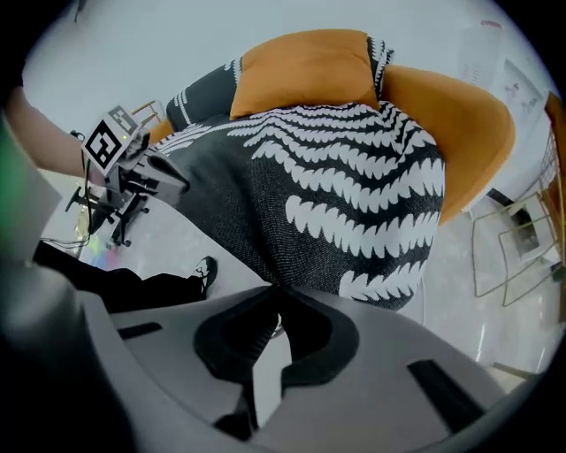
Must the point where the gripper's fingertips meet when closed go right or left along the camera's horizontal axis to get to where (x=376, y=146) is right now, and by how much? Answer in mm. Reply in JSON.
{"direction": "right", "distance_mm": 158}

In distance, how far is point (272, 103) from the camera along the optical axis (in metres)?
0.347

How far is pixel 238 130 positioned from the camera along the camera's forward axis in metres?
0.342

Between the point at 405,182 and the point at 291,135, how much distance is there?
230 millimetres

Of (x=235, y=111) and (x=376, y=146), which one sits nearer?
(x=376, y=146)

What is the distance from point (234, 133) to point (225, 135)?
1.37 inches

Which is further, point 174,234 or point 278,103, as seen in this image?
point 174,234

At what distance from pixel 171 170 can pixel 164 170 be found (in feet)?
0.044

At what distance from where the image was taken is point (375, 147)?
0.176 m

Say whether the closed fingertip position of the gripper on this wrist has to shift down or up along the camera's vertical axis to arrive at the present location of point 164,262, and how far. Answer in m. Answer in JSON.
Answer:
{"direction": "down", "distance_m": 0.193}

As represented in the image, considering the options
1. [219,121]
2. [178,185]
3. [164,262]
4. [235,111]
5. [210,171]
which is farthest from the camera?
[164,262]

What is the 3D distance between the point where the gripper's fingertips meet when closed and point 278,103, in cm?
49.3

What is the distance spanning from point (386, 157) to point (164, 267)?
106.7 cm

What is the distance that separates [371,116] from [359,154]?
13.4cm

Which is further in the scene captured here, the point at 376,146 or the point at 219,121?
the point at 219,121

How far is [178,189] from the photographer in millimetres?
187

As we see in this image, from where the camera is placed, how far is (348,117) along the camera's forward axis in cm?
25.1

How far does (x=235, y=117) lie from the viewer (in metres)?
0.415

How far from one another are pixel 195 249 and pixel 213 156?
1.762ft

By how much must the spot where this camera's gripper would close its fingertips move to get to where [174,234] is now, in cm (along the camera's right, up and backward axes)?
(-71.1, -2.1, -62.1)

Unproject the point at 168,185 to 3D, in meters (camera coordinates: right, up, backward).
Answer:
(-0.186, 0.060, -0.170)

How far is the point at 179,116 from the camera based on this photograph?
0.699m

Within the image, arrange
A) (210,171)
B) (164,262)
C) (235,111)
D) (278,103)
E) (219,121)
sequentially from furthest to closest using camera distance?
(164,262) → (219,121) → (235,111) → (278,103) → (210,171)

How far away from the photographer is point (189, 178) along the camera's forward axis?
0.315 metres

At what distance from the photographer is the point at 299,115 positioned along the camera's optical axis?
0.975ft

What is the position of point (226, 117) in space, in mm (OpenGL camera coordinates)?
(-303, 556, -562)

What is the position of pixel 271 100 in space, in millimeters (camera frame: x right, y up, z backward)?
(-40, 390, -336)
